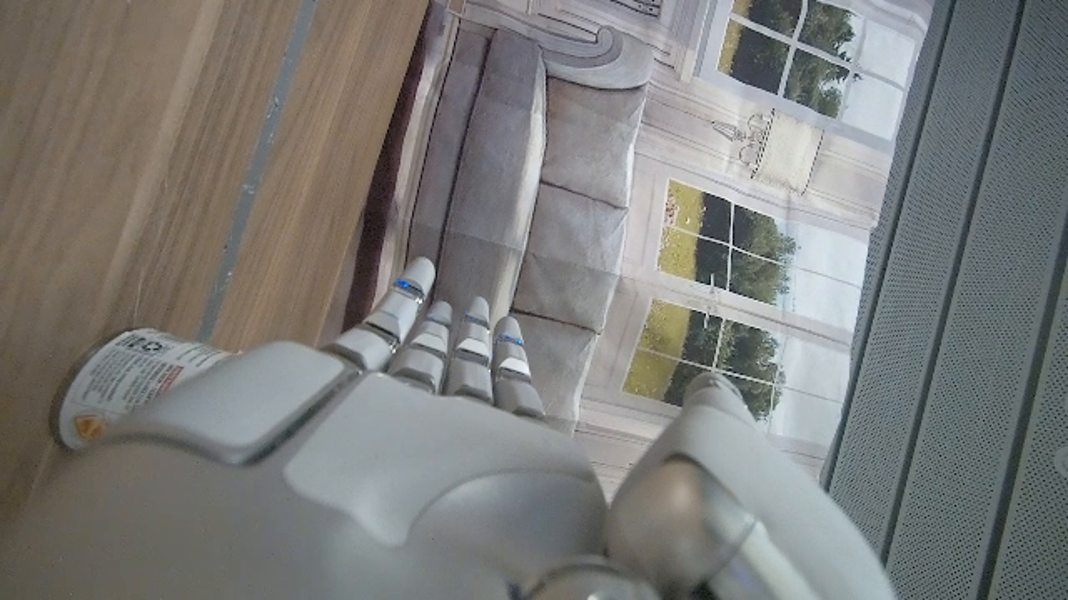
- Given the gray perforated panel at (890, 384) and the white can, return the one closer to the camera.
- I'd say the white can.
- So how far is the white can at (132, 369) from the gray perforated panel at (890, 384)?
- Best guess: 65.1 inches.
